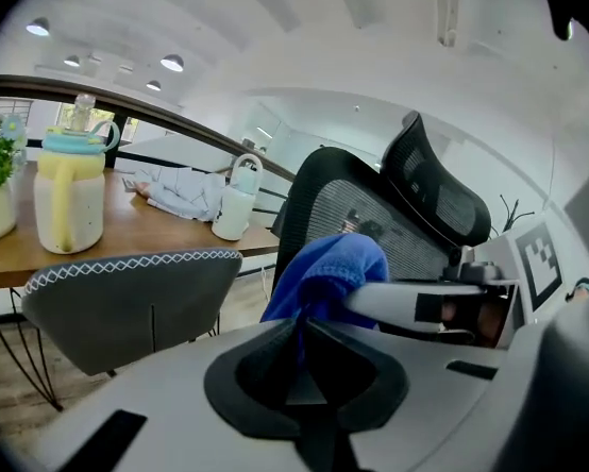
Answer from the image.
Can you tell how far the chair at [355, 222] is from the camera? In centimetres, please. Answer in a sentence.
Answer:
The chair at [355, 222] is at a depth of 22.0 cm.
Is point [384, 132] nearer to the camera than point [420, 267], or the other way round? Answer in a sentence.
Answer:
Between point [420, 267] and point [384, 132], the one closer to the camera is point [420, 267].
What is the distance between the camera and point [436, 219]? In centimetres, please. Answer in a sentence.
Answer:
The z-distance from the camera to point [436, 219] is 25.7 cm.
